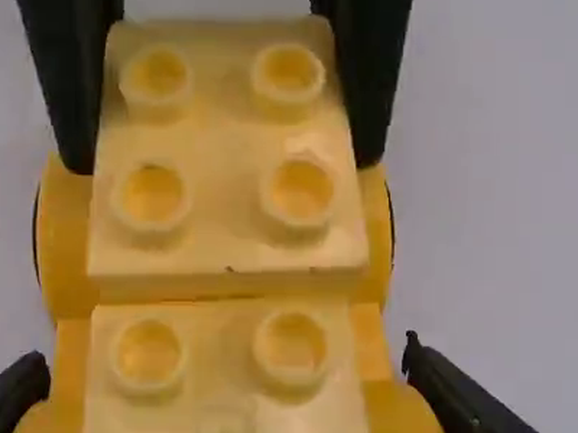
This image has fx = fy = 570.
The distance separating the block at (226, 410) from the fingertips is 3 centimetres.
